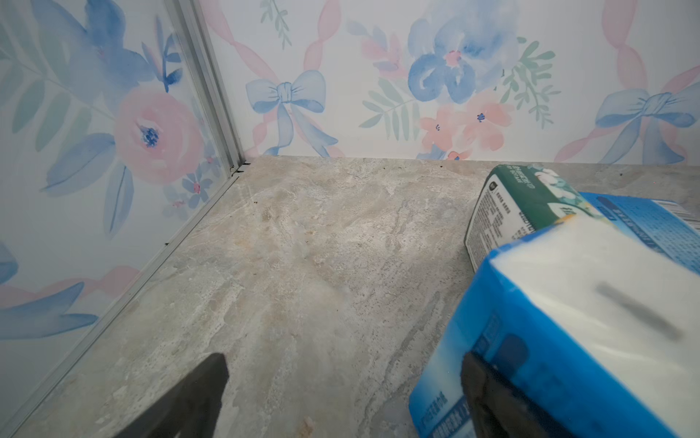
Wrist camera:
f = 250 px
**Question:** Which vertical edge of the picture, left or right, is furthest from the blue-and-white tissue pack at column 577, row 311?
**Answer:** left

**Question:** If the blue-and-white tissue pack at column 577, row 311 were slid right in the camera's view with the gripper held still, would the two get closer?
**Answer:** no

**Question:** If an editor dragged the two together until they overlapped, respecting occlusion by depth, which of the blue-and-white tissue pack at column 577, row 311 or the green floral pack at column 526, row 196 would get covered?
**Answer:** the green floral pack

